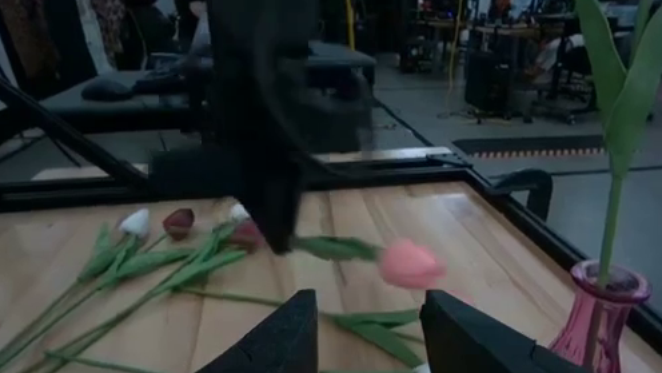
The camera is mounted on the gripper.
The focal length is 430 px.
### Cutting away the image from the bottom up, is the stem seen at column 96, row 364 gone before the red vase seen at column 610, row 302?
yes

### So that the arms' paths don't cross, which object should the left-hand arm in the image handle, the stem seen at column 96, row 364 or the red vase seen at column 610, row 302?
the stem

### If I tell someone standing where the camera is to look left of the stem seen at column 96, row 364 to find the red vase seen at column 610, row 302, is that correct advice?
no

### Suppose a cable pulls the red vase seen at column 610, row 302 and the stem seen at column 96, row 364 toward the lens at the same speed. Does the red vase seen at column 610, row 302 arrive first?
yes

